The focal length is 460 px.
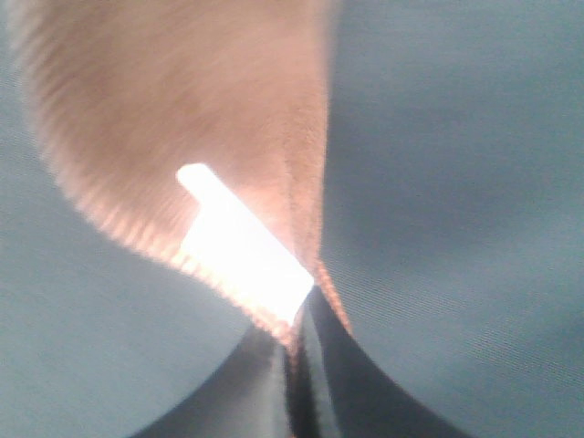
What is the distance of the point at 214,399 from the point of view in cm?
6.8

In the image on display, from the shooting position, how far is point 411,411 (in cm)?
6.5

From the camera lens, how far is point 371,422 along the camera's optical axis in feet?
0.202

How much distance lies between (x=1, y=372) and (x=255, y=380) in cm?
28.3

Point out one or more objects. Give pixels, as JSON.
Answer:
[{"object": "label", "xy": [241, 242]}]

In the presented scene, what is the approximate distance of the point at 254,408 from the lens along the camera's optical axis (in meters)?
0.065

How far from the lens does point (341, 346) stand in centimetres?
8.6

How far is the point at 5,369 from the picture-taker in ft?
0.931

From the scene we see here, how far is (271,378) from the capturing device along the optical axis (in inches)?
2.94

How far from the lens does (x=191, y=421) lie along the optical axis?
0.061 metres

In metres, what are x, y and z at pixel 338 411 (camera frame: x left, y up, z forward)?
(-0.006, -0.029, 0.064)

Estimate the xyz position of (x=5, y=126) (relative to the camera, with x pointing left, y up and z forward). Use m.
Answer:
(0.196, 0.053, 0.315)
